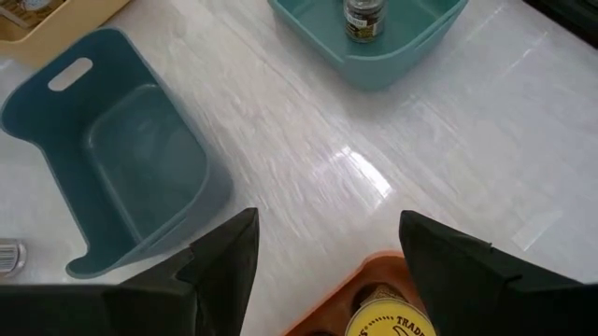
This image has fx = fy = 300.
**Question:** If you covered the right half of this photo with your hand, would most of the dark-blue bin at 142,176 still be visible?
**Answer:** yes

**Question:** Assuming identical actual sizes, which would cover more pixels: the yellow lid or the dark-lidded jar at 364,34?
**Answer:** the yellow lid

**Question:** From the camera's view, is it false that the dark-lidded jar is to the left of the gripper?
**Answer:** yes

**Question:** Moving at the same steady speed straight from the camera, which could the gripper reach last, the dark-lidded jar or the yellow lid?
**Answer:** the dark-lidded jar

